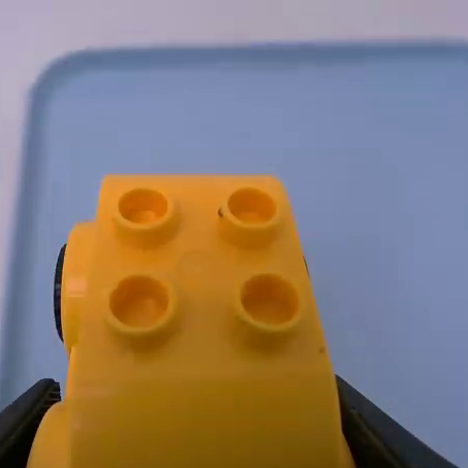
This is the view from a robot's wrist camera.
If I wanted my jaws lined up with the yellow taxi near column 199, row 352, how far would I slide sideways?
0.2 centimetres right
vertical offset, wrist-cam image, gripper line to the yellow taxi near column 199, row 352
2.9 centimetres up
